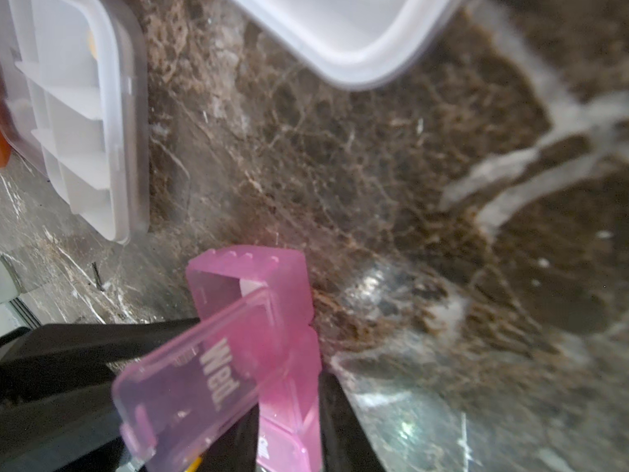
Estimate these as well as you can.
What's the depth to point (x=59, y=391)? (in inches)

3.9 inches.

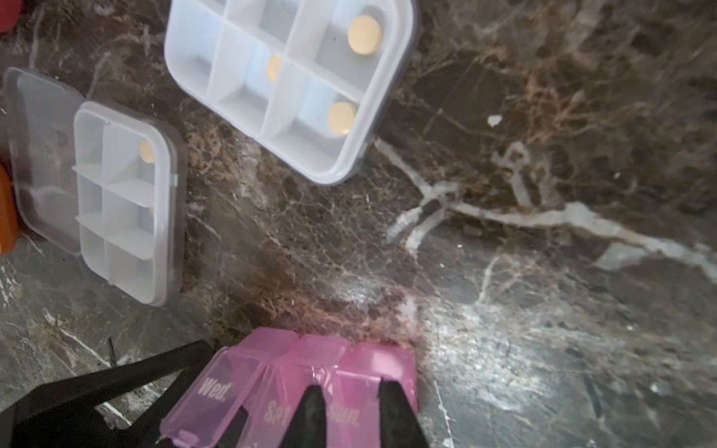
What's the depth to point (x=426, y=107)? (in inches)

4.7 inches.

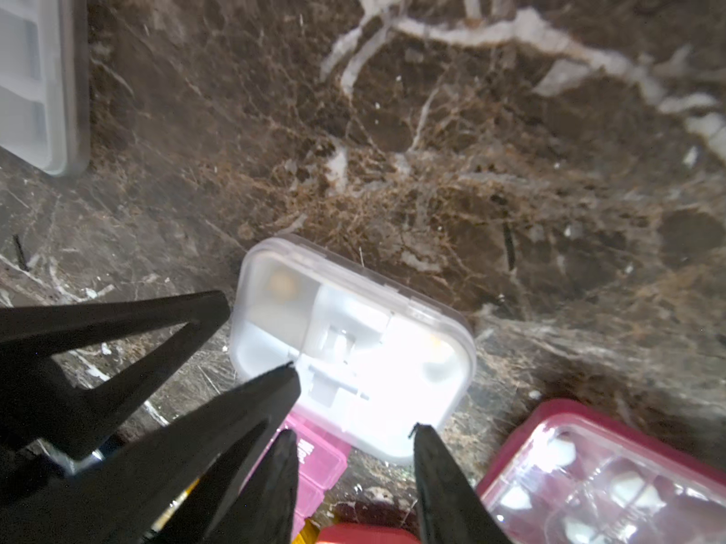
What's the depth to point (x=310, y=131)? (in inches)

4.6 inches.

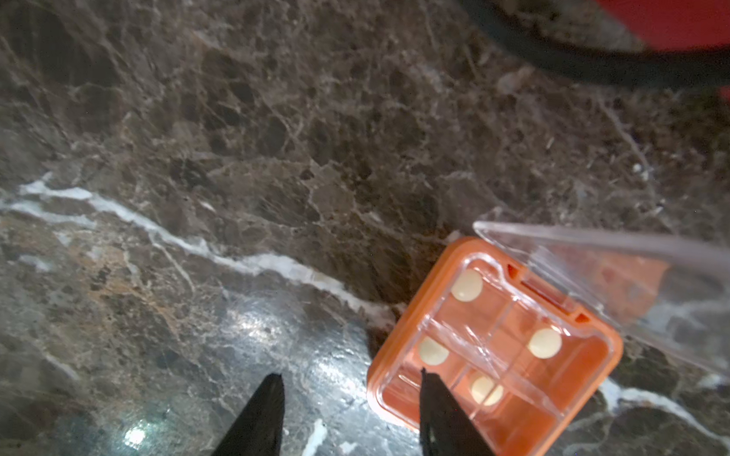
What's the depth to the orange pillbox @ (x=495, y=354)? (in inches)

4.2 inches.

